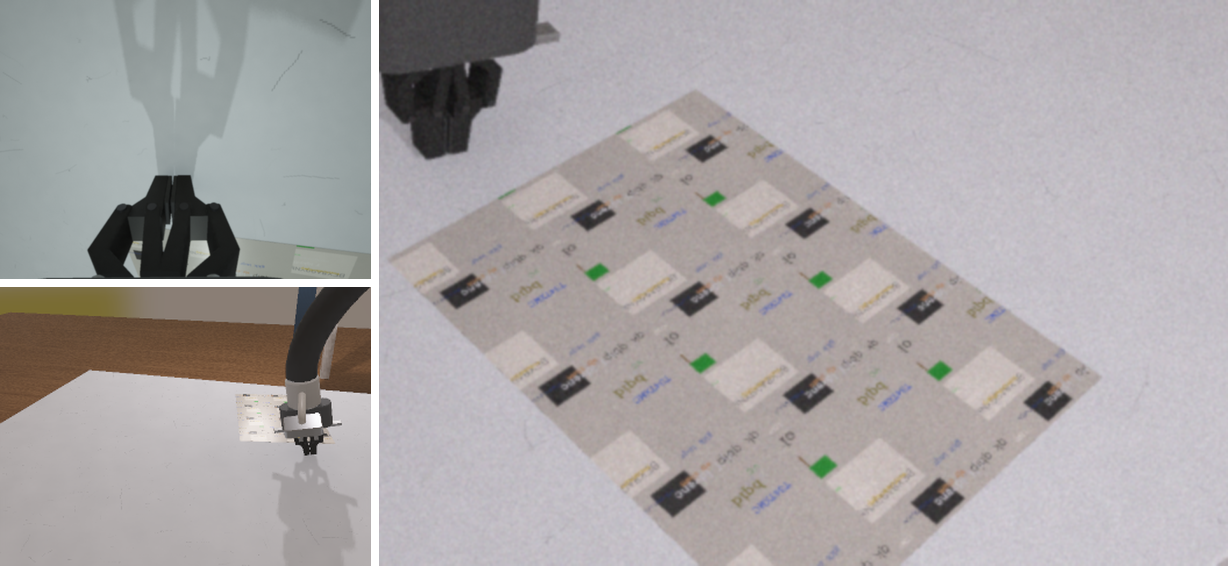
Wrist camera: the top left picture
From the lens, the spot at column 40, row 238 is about 8.0 inches away.
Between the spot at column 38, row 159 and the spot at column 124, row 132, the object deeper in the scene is the spot at column 38, row 159.
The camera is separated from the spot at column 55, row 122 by 4.7 inches.
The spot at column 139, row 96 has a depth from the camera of 3.8 inches.
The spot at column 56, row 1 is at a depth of 3.4 inches.
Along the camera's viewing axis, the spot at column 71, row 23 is 3.5 inches out.
